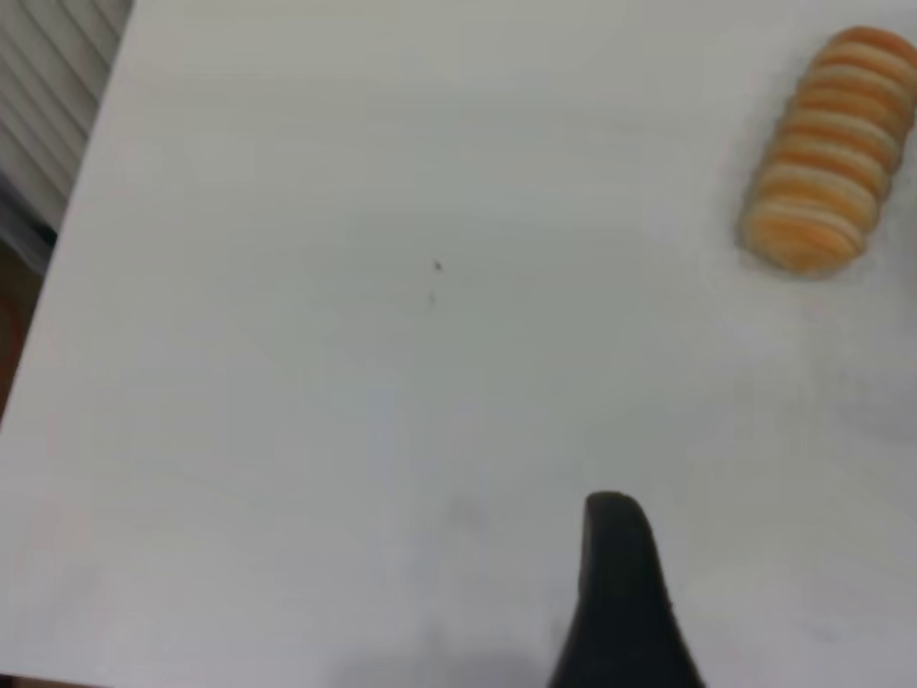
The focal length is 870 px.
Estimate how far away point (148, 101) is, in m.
0.54
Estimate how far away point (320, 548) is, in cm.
43.4
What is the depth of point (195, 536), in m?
0.44
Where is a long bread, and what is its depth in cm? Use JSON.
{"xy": [828, 149], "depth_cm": 45.0}
